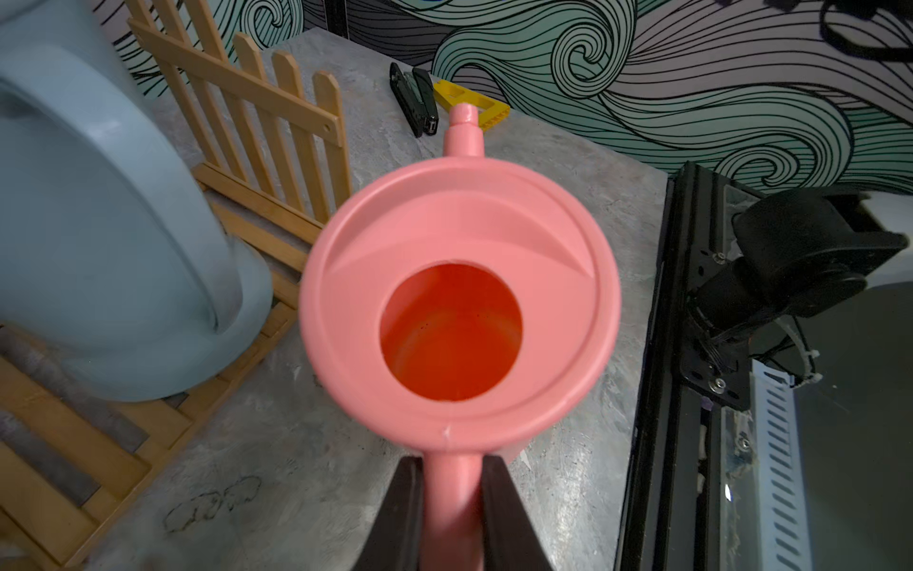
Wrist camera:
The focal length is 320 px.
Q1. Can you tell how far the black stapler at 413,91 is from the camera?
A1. 512 mm

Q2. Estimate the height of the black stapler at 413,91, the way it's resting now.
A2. 27 mm

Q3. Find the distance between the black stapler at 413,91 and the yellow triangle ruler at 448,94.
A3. 72 mm

